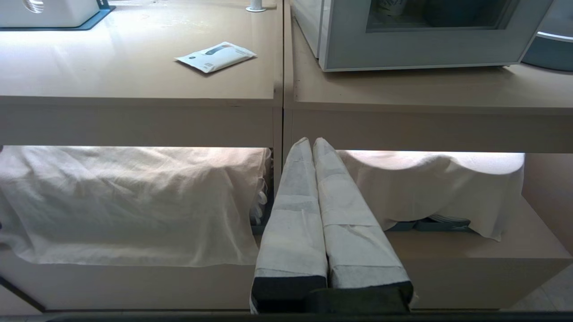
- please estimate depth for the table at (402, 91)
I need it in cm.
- From where the picture was taken, the table at (402, 91) is about 49.9 centimetres away.
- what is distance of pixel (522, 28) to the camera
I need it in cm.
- The camera is separated from pixel (522, 28) by 51.1 centimetres.
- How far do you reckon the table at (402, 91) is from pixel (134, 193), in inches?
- Measured in 3D, the distance from the table at (402, 91) to pixel (134, 193) is 26.8 inches.
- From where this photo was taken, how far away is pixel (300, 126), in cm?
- Pixel (300, 126) appears at a camera distance of 50.5 centimetres.
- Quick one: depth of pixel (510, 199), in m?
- In camera coordinates, pixel (510, 199) has a depth of 0.772 metres.
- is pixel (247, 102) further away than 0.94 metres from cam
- No.
